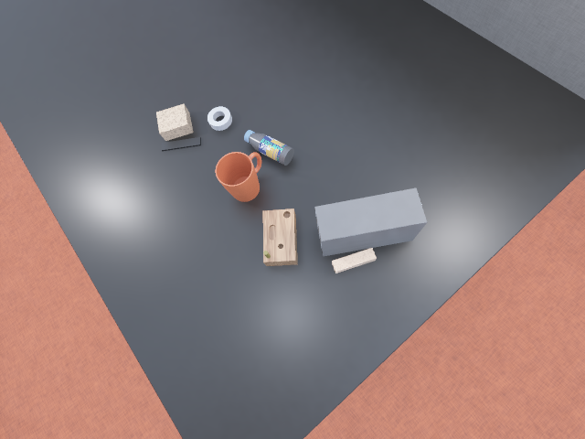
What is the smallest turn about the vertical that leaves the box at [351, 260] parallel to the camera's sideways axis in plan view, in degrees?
17°.

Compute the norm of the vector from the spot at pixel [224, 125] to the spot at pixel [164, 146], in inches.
6.5 in.

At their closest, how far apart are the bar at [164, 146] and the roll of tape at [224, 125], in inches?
1.6 in.

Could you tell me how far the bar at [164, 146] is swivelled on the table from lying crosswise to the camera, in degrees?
5°.

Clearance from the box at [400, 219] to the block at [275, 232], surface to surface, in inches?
1.9 in.

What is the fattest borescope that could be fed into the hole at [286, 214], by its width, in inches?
0.6 in.

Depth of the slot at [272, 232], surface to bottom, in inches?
0.3 in.

